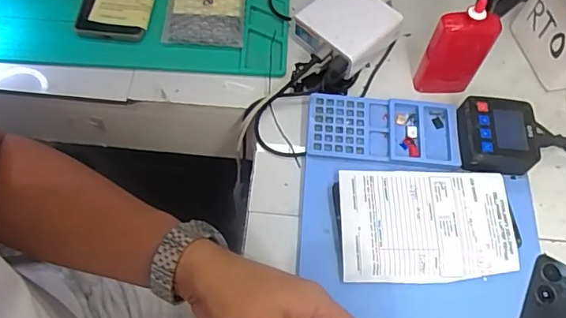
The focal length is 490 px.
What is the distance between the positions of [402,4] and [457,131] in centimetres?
20.5

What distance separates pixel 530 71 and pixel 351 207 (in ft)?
0.924

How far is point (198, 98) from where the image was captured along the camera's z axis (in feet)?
1.691

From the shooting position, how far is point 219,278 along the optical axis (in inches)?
14.10

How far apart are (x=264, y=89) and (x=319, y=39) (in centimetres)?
7.8

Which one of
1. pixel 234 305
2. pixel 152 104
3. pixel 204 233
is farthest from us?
pixel 152 104

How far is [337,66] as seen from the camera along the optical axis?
0.505 metres

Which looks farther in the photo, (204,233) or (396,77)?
(396,77)

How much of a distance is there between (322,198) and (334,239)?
40 millimetres

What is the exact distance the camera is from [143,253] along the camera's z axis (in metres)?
0.385

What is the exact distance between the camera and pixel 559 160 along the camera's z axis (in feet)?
1.627

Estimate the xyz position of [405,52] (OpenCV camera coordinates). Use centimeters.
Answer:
(14.0, -12.2, 56.0)

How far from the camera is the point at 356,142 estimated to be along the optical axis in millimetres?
484

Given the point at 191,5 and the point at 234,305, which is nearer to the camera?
the point at 234,305

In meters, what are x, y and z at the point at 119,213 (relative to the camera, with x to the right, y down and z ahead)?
(-0.133, 0.044, 0.402)

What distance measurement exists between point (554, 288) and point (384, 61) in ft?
0.923

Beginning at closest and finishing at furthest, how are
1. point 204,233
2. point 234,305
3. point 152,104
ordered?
point 234,305 → point 204,233 → point 152,104

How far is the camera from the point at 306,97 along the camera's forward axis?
0.516 metres

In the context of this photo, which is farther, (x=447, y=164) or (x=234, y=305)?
(x=447, y=164)

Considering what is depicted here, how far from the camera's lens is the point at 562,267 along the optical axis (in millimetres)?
439

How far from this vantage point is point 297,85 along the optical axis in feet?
1.714

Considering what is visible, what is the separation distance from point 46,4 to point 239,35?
233mm

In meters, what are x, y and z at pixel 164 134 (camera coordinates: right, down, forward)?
(-0.139, -0.029, 0.576)
